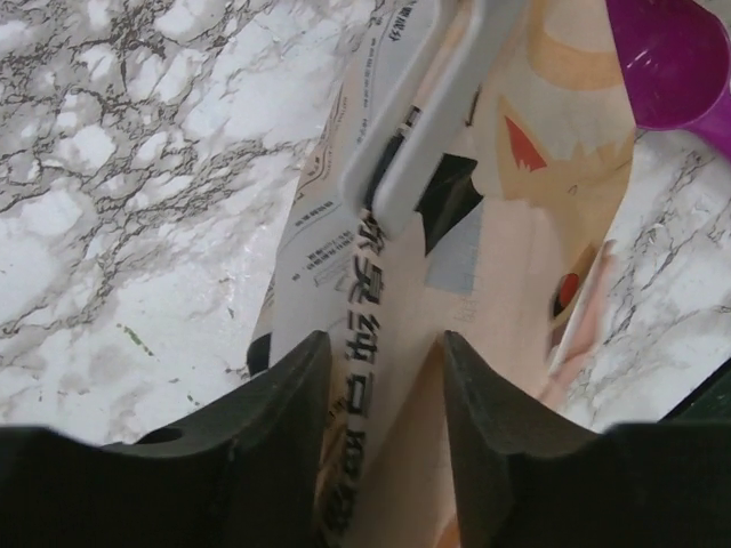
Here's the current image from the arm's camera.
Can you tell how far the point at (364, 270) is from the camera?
12.2 cm.
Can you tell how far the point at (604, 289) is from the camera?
28.8 cm.
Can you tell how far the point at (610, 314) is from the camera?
29.0 cm.
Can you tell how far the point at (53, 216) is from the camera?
29.2 cm.
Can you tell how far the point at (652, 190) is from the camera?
27.6 cm.
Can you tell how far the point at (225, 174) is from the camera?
28.4 cm.
